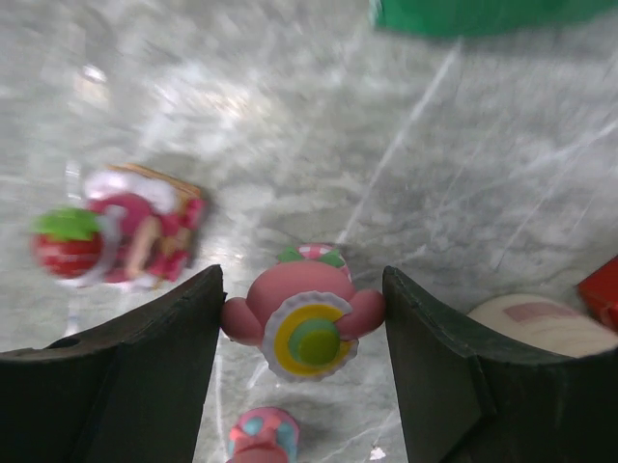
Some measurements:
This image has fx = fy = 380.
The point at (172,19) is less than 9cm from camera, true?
Nope
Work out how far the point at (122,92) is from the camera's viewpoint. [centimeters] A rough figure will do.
I'd estimate 18cm.
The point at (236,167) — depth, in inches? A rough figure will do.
7in from the camera.
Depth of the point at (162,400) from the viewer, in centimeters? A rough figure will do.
The depth is 9cm.
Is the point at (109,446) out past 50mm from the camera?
Yep
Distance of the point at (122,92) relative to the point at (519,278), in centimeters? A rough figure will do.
Just about 21cm.
